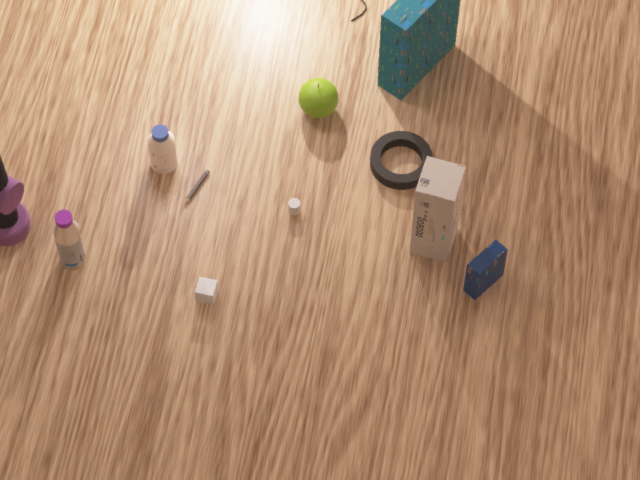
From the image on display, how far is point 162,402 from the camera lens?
300.9cm

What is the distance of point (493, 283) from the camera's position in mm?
3127

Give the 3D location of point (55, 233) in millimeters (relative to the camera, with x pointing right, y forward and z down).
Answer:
(-450, 3054, -11)

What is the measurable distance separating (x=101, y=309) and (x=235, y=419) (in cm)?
31.5

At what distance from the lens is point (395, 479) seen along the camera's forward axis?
2939 millimetres

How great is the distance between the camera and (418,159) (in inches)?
128.46

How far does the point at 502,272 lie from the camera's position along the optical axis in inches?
123.02

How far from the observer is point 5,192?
304.0 centimetres

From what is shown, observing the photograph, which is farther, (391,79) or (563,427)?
(391,79)

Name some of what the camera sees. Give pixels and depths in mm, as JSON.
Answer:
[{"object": "box", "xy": [437, 209], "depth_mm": 3014}]

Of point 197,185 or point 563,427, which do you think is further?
point 197,185

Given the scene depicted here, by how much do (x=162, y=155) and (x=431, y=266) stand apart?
51.7cm

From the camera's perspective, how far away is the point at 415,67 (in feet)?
10.794

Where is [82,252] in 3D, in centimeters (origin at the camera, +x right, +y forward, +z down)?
(-41.2, 311.5, 2.2)

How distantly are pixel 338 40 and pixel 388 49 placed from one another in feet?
0.639

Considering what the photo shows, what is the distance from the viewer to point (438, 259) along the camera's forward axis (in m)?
3.150

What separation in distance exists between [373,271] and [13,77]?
0.786 metres

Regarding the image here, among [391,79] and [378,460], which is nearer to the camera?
[378,460]
